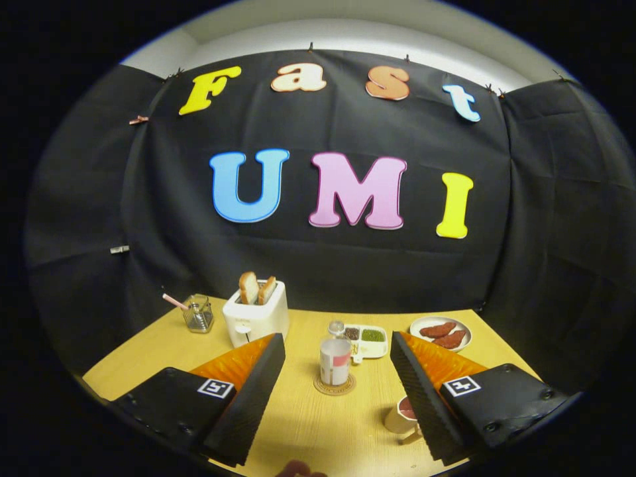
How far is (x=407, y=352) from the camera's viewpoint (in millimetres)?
100

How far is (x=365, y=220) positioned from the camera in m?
0.777

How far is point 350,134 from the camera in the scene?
28.80 inches

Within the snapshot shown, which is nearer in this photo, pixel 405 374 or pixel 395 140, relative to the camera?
pixel 405 374

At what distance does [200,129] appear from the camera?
0.729 meters

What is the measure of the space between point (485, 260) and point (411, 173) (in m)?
0.593

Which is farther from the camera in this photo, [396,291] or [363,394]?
[396,291]

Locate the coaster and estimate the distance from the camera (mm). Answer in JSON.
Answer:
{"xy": [334, 385], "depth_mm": 360}

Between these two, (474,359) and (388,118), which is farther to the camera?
(388,118)

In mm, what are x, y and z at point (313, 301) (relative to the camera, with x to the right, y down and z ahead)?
(-23, 286, 826)

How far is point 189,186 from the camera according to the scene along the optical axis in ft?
2.505

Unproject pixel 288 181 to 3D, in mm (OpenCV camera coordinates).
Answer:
(-110, -236, 762)

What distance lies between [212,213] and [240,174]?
20.5cm

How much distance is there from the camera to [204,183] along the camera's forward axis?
2.506 feet

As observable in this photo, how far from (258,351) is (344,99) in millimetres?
952

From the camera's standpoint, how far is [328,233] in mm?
787

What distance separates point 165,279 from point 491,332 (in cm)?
134.8

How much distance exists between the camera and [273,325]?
1.532ft

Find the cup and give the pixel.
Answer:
[403, 415]
